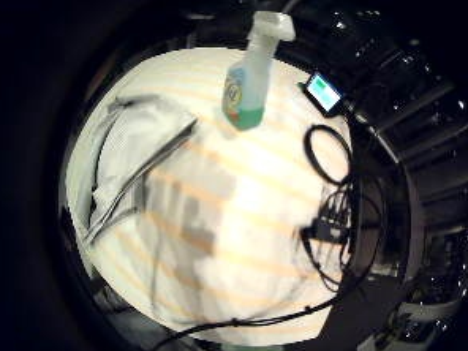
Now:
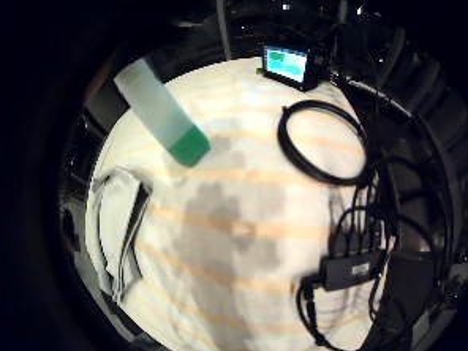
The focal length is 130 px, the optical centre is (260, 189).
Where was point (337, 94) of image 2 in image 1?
[344, 128]
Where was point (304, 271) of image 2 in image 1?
[301, 224]
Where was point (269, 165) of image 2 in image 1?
[294, 153]
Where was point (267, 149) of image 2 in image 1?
[296, 144]
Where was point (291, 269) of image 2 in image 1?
[294, 220]
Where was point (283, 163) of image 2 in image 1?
[303, 156]
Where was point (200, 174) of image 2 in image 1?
[247, 139]
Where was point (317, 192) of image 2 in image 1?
[317, 181]
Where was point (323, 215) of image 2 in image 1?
[317, 195]
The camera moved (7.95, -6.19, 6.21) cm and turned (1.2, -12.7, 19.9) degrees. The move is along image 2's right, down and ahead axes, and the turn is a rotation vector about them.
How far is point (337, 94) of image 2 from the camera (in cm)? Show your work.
Match in image 1: (344, 128)
Lens distortion: too large to triangulate
Depth: about 21.3 cm
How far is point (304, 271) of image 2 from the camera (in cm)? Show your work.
Match in image 1: (301, 224)
Lens distortion: too large to triangulate
Depth: about 12.6 cm
